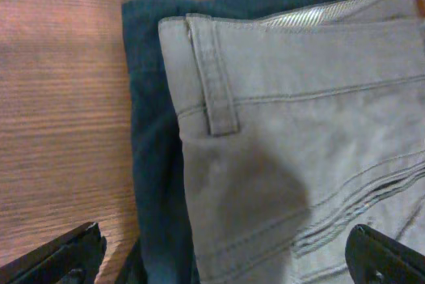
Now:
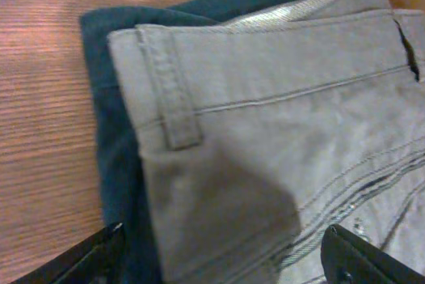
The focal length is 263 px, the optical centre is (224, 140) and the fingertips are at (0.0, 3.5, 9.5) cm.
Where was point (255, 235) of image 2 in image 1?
[279, 222]
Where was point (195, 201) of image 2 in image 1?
[229, 186]
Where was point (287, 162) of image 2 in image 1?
[312, 157]
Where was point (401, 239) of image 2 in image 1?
[410, 240]
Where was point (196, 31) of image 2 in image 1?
[238, 26]
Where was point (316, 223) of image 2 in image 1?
[333, 217]
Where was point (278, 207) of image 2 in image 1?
[301, 199]
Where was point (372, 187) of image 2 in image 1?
[385, 189]
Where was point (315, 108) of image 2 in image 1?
[340, 109]
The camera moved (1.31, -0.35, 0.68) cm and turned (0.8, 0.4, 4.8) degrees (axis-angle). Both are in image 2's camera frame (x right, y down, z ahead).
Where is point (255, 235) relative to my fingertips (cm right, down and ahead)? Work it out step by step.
Same point in image 1: (279, 222)
Lens distortion: small
Without the rotation = (279, 222) rotated by (-0.8, -0.4, -4.8) degrees = (284, 221)
Shift in x = 284 − 255 = 29 px
Pixels from centre = 284 − 224 = 60 px
Depth = (focal length × move right − pixels from centre × move ahead) ÷ shift = (263 × 1.31 − 60 × 0.68) ÷ 29 = (344.53 − 40.8) ÷ 29 = 303.73 ÷ 29 = 10.5 cm
Right of the camera = (x − centre x) × depth ÷ focal length = (255 − 224) × 10.5 ÷ 263 = 1.2 cm
Down from the camera = (y − centre y) × depth ÷ focal length = (235 − 140) × 10.5 ÷ 263 = 3.8 cm
Offset = (right, down, depth) − fingertips = (1.2, 3.8, 10.5) − (0.0, 3.5, 9.5) = (1.2, 0.3, 1.0) cm
Between the fingers? maybe
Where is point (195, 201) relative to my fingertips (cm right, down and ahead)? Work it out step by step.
Same point in image 1: (229, 186)
Lens distortion: small
Without the rotation = (229, 186) rotated by (-0.8, -0.4, -4.8) degrees = (231, 189)
Shift in x = 231 − 195 = 36 px
Pixels from centre = 231 − 224 = 7 px
Depth = (focal length × move right − pixels from centre × move ahead) ÷ shift = (263 × 1.31 − 7 × 0.68) ÷ 36 = (344.53 − 4.76) ÷ 36 = 339.77 ÷ 36 = 9.4 cm
Right of the camera = (x − centre x) × depth ÷ focal length = (195 − 224) × 9.4 ÷ 263 = -1.0 cm
Down from the camera = (y − centre y) × depth ÷ focal length = (201 − 140) × 9.4 ÷ 263 = 2.2 cm
Offset = (right, down, depth) − fingertips = (-1.0, 2.2, 9.4) − (0.0, 3.5, 9.5) = (-1.0, -1.3, -0.1) cm
Between the fingers? maybe
